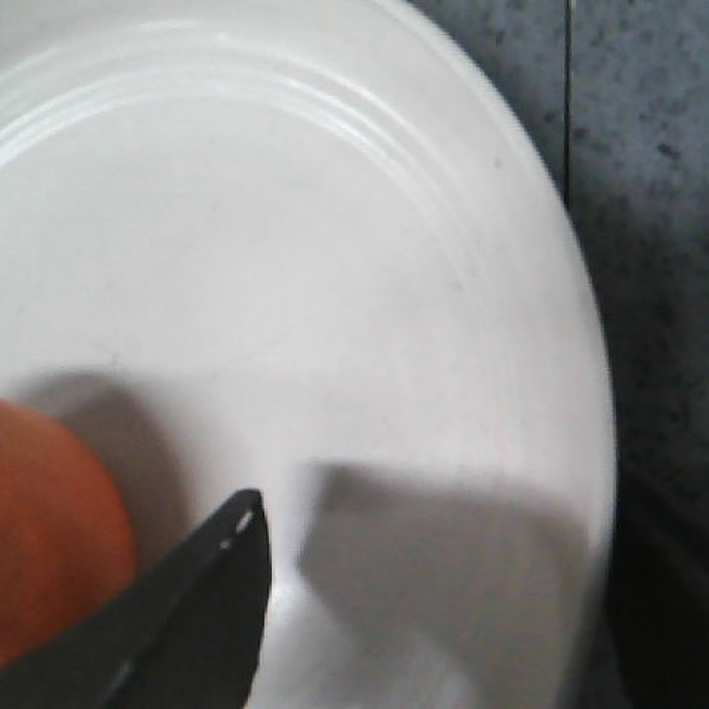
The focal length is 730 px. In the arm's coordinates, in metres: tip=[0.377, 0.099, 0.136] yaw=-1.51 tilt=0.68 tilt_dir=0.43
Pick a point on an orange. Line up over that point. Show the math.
Orange: at (46, 539)
Going straight down, the gripper lands at: (463, 537)
Offset right in the image ≈ -0.058 m
Offset up in the image ≈ 0.001 m
Image right, in the arm's axes = (cos(yaw), sin(yaw)) = (cos(-1.51), sin(-1.51)) = (0.061, -0.998)
Image up, in the arm's axes = (-sin(yaw), cos(yaw)) = (0.998, 0.061)
Move = offset right * image right + offset up * image up = -0.058 * (0.061, -0.998) + 0.001 * (0.998, 0.061) = (-0.003, 0.058) m
Target = tip + move = (0.377, 0.099) + (-0.003, 0.058) = (0.374, 0.157) m
Length of the move = sqrt((-0.003)^2 + 0.058^2) = 0.058 m
Lined up to begin with (within 0.02 m)? 0.058 >= 0.02, so no
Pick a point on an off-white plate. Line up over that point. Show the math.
Off-white plate: at (271, 254)
Going straight down, the gripper lands at: (463, 537)
Offset right in the image ≈ -0.039 m
Offset up in the image ≈ 0.056 m
Image right, in the arm's axes = (cos(yaw), sin(yaw)) = (cos(-1.51), sin(-1.51)) = (0.061, -0.998)
Image up, in the arm's axes = (-sin(yaw), cos(yaw)) = (0.998, 0.061)
Move = offset right * image right + offset up * image up = -0.039 * (0.061, -0.998) + 0.056 * (0.998, 0.061) = (0.054, 0.042) m
Target = tip + move = (0.377, 0.099) + (0.054, 0.042) = (0.431, 0.141) m
Length of the move = sqrt(0.054^2 + 0.042^2) = 0.068 m
Lined up to begin with (within 0.02 m)? 0.068 >= 0.02, so no
